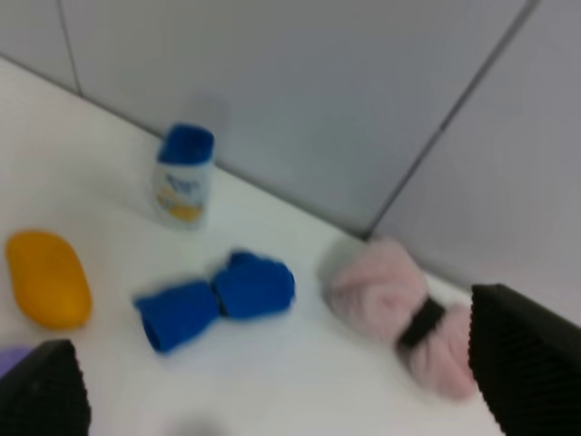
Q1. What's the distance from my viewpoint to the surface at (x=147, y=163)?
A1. Looks like 0.636 m.

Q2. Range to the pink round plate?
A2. I don't see a pink round plate.

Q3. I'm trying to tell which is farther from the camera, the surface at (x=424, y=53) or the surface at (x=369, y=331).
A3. the surface at (x=369, y=331)

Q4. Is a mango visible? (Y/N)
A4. Y

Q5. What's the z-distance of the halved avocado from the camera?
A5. The camera can't see the halved avocado from here.

